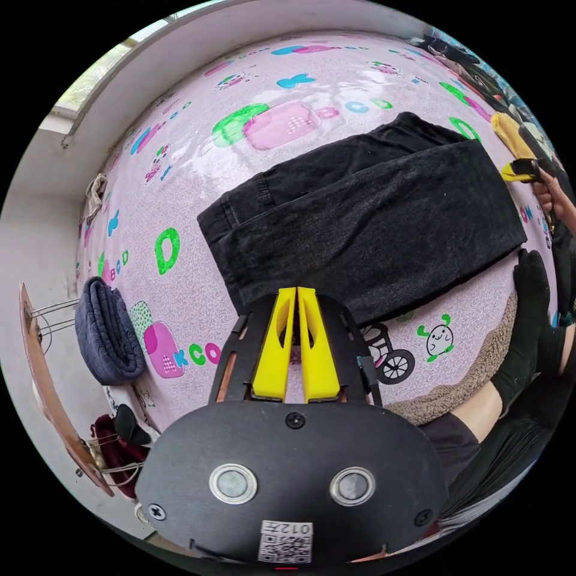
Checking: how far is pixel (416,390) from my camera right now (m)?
Pixel (416,390) appears at a camera distance of 0.18 m.
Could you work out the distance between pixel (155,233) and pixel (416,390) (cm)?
The distance separating pixel (155,233) and pixel (416,390) is roughly 55 cm.
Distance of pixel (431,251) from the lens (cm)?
Pixel (431,251) lies at roughly 15 cm from the camera.
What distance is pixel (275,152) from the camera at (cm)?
The distance from the camera to pixel (275,152) is 21 cm.
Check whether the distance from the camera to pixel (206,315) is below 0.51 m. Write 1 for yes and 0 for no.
1
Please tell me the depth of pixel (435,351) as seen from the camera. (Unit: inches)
Seen from the camera, pixel (435,351) lies at a depth of 7 in.
